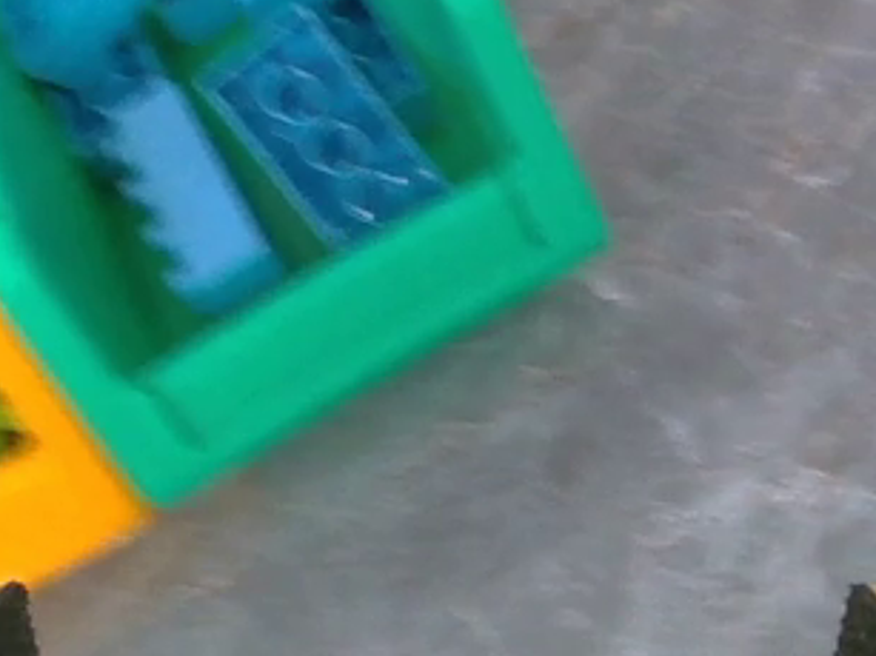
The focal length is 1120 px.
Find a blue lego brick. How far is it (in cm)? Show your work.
Pixel: (295, 98)
Edges: (275, 172), (375, 92)
Size in pixels = sqrt((375 - 275)^2 + (172 - 92)^2) = 128 px
True size ≈ 3.2 cm
Depth = focal length * true size / size in pixels = 1120 * 3.2 / 128 = 28.0 cm
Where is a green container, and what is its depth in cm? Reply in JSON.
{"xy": [181, 392], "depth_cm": 24.3}
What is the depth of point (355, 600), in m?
0.26
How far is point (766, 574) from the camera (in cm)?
23.9
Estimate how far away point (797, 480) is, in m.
0.25
